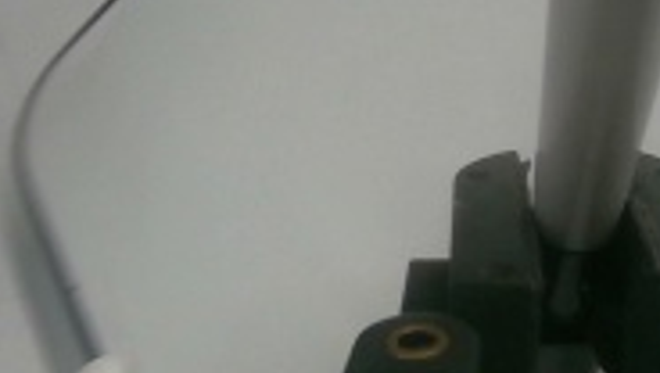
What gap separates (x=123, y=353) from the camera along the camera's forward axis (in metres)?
0.182

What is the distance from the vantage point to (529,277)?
0.077 metres

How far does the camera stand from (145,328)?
0.182m

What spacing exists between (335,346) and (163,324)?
0.154ft

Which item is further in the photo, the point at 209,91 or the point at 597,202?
the point at 209,91

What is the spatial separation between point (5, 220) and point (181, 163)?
0.321 feet

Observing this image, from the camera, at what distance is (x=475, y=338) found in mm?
71

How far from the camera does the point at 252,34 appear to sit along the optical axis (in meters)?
0.207

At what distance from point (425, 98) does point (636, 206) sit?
0.081m

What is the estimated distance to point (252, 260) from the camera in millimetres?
172

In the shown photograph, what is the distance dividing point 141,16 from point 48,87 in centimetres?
3.7

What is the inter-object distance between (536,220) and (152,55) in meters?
0.161

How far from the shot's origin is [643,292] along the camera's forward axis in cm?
7.8

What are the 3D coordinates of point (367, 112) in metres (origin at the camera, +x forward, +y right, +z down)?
(0.170, 0.009, -0.016)

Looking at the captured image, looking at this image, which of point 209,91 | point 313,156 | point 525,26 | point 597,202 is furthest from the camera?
point 209,91

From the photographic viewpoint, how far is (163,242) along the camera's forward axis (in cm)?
19.2

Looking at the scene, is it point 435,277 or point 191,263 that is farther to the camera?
point 191,263

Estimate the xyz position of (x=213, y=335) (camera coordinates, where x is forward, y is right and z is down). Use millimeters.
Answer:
(169, -23, 31)

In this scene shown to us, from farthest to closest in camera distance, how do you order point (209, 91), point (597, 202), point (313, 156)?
point (209, 91)
point (313, 156)
point (597, 202)

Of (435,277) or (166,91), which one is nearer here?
(435,277)

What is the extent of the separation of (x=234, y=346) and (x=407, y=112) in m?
0.059

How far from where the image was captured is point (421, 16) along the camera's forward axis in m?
0.173

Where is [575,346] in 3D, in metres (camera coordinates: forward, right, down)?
(0.096, 0.031, 0.021)
